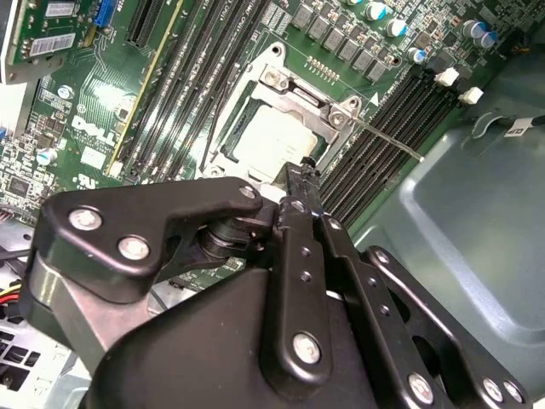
[request] Quick one: the spot at (160, 261) nearer the lens than the spot at (232, 187)?
[reply] yes
[request] What distance is the spot at (421, 26) from the camera at (cm)?
[reply] about 18.4 centimeters
[request] So how far away from us is the spot at (368, 332) in this picture (cm)?
[reply] about 7.9 centimeters
